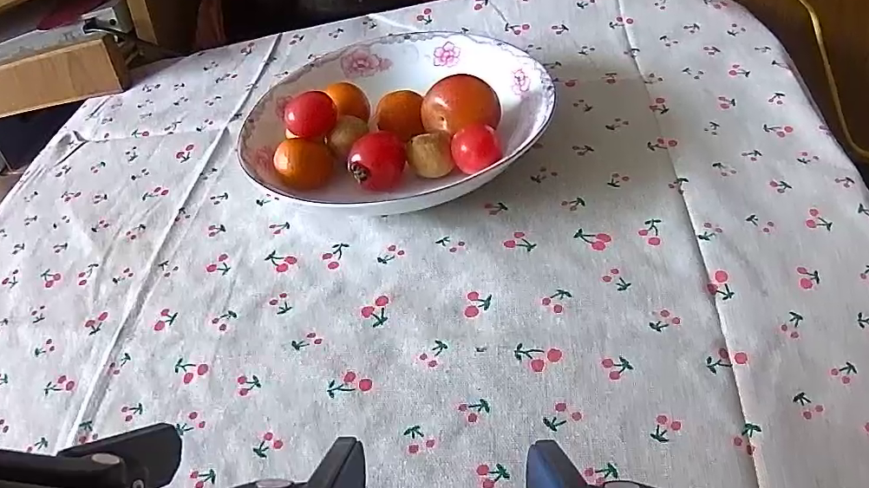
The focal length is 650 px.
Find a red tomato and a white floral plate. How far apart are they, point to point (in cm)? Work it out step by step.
Red tomato: pixel (310, 115), depth: about 33.8 cm
White floral plate: pixel (412, 61), depth: about 41.4 cm
Gap in the image plane: about 8.0 cm
Depth gap = 41.4 - 33.8 = 7.6 cm
Total distance = sqrt(gap in the image plane^2 + depth gap^2) = sqrt(8.0^2 + 7.6^2) = 11.0 cm
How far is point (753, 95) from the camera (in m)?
0.371
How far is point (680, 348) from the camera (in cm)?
25.9
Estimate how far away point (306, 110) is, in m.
0.337
